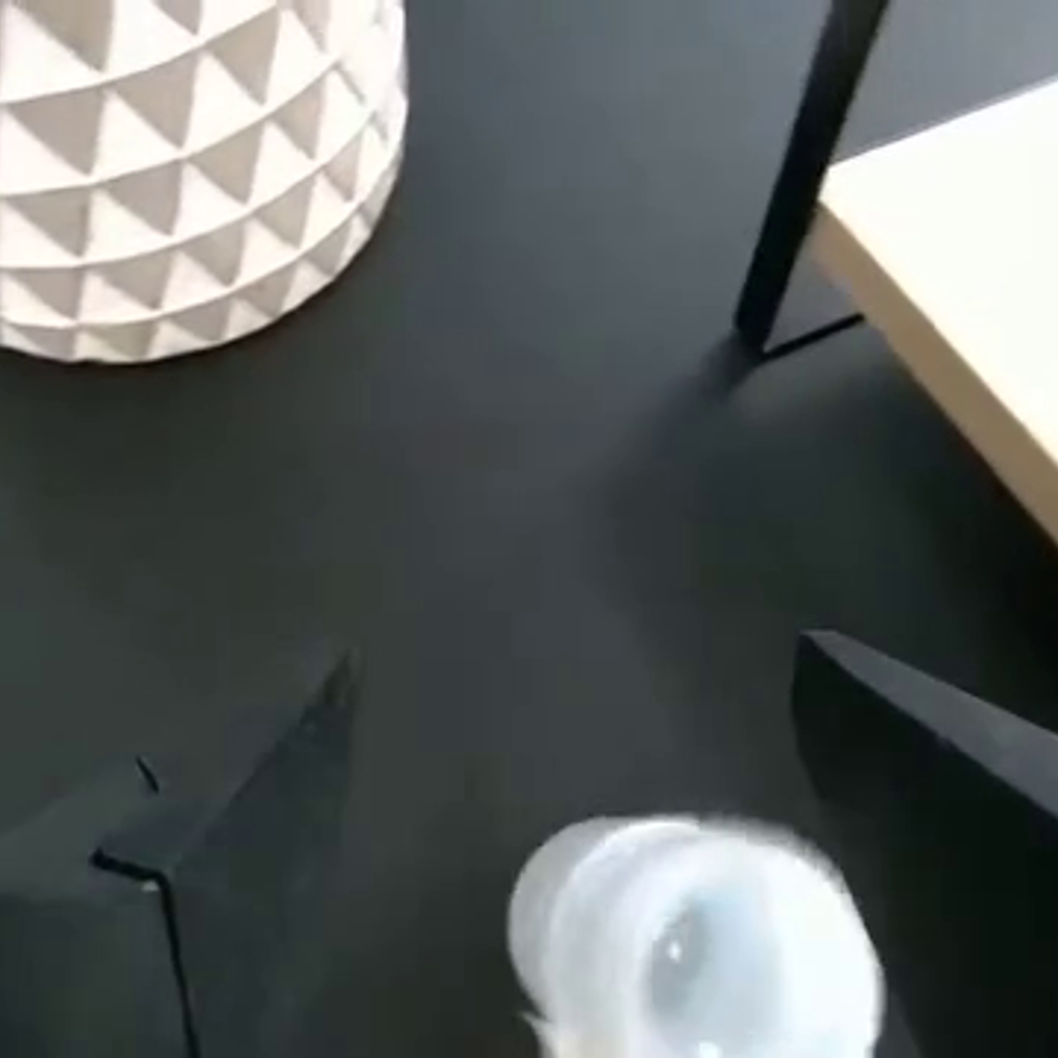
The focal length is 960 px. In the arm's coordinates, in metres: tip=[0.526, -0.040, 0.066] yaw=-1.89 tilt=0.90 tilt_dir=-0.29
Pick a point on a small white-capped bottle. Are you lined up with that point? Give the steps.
Small white-capped bottle: pixel (692, 941)
Spot straight below the gripper: (581, 833)
Gap right in the image ≈ 0.016 m
Gap up in the image ≈ -0.019 m
Image right, in the arm's axes = (cos(yaw), sin(yaw)) = (cos(-1.89), sin(-1.89)) = (-0.314, -0.949)
Image up, in the arm's axes = (-sin(yaw), cos(yaw)) = (0.949, -0.314)
Move = gap right × image right + gap up × image up = 0.016 × (-0.314, -0.949) + (-0.019) × (0.949, -0.314) = (-0.023, -0.009) m
Goal = tip + move = (0.526, -0.040) + (-0.023, -0.009) = (0.503, -0.049) m
Distance to move = √((-0.023)² + (-0.009)²) = 0.025 m
Lined up (within 0.02 m)? 0.025 ≥ 0.02, so no
